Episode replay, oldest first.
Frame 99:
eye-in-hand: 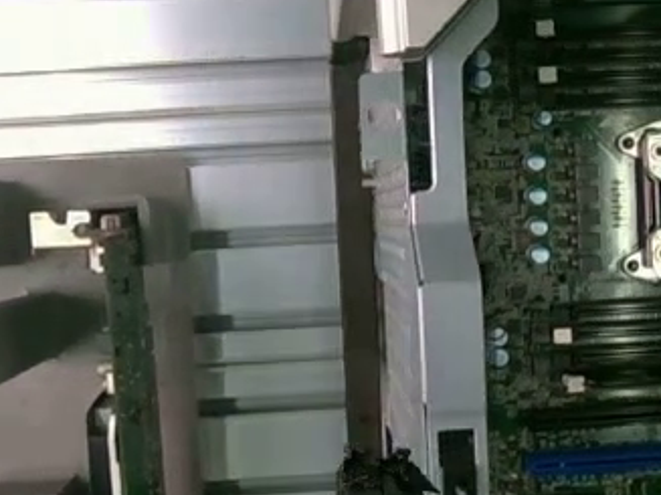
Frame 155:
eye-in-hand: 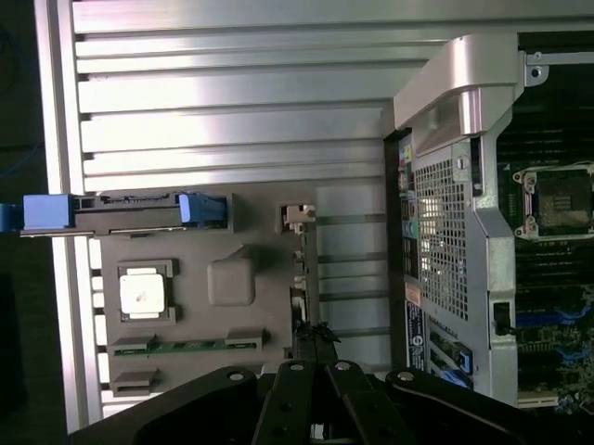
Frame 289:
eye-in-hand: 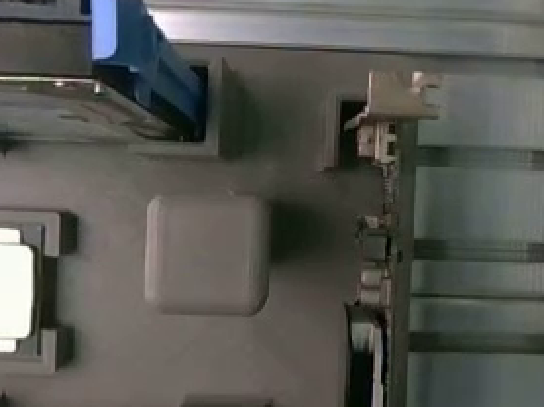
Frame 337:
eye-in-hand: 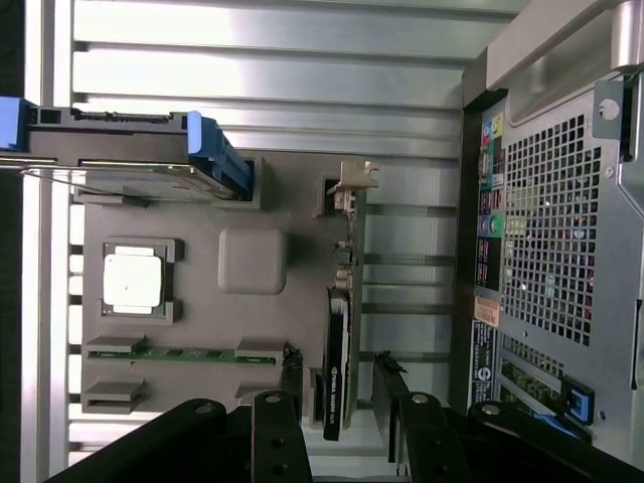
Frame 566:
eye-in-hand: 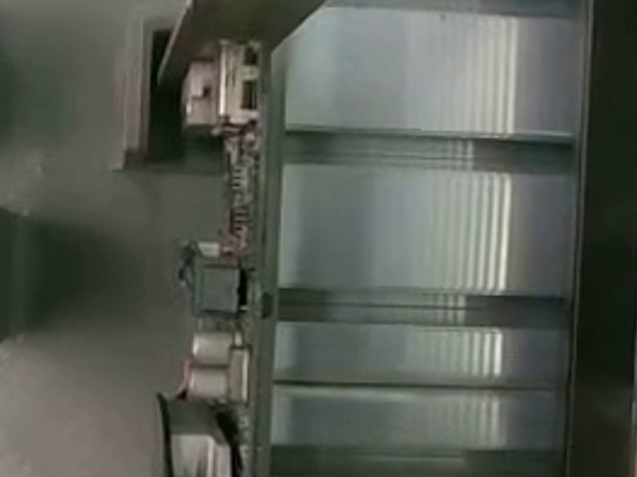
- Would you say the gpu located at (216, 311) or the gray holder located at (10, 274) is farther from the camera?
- The gray holder.
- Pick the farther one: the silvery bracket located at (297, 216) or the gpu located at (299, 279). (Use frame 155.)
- The gpu.
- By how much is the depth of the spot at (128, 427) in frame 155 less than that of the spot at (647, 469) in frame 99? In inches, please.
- 11.2 inches.
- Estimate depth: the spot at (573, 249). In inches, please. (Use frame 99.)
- 14.2 inches.
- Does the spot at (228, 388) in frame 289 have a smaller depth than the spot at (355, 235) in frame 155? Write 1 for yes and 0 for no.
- 1
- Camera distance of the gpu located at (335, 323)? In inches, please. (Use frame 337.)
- 9.4 inches.
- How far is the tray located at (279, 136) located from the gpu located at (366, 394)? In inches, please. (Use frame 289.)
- 4.8 inches.
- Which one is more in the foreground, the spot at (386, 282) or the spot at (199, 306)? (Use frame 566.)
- The spot at (199, 306).
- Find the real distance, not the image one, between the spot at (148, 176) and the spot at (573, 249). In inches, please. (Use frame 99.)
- 7.8 inches.
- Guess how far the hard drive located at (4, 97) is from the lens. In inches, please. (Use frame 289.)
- 7.7 inches.
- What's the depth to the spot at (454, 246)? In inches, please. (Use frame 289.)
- 12.9 inches.
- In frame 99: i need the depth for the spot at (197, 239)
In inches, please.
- 14.9 inches.
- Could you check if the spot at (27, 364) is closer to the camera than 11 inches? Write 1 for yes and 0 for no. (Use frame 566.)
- 1
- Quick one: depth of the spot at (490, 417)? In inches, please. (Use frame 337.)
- 3.9 inches.
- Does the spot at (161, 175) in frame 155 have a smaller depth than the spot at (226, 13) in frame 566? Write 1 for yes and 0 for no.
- 0
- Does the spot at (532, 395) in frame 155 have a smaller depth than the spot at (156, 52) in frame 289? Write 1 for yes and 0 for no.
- 0
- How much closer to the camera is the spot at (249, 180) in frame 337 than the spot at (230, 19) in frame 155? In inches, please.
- 3.9 inches.
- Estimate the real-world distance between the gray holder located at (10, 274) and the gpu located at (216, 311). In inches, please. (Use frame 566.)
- 3.1 inches.
